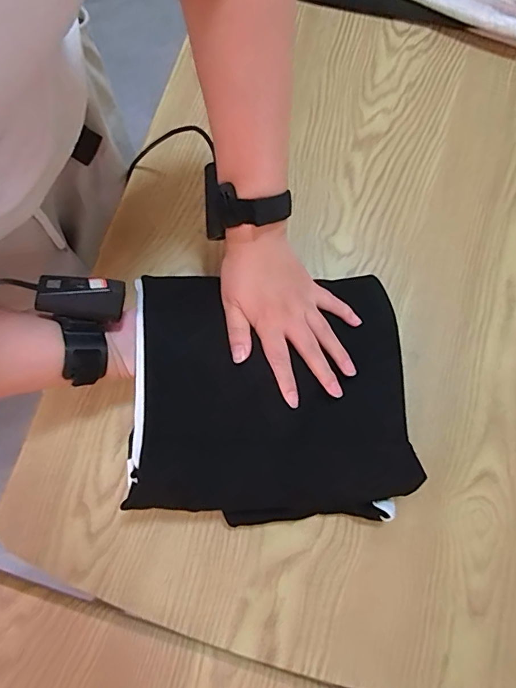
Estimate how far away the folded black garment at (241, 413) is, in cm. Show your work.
Endpoints: (127, 471), (426, 473)
Real span ≈ 27.4 cm
Span in the image = √((426 − 127)² + (473 − 471)²) = 299 px
Focal length ≈ 450 px
Distance from the camera = focal length × real span ÷ span in the image = 450 × 27.4 ÷ 299 = 41.2 cm
